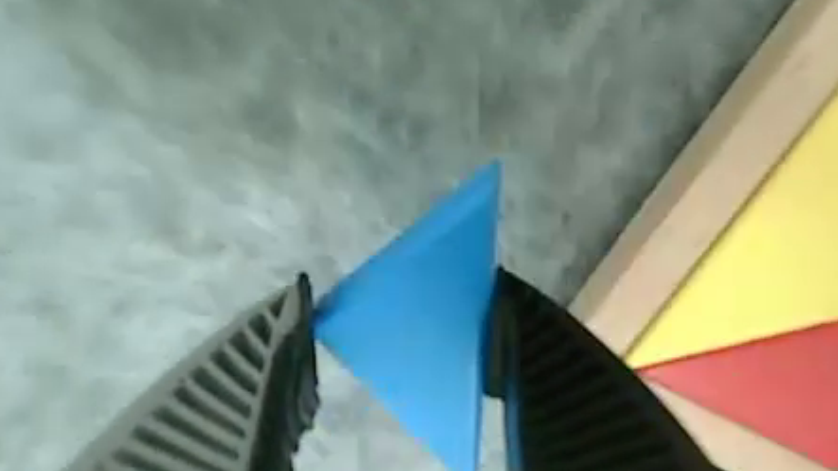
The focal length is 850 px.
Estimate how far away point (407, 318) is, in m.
0.12
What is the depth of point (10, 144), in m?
0.15
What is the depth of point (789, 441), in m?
0.16
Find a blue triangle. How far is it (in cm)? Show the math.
Location: (426, 318)
Opposite edges: (316, 313), (488, 325)
Apparent size = sqrt((488 - 316)^2 + (325 - 313)^2) = 172 px
Physical size: about 2.6 cm
Depth = focal length * physical size / apparent size = 850 * 2.6 / 172 = 12.8 cm
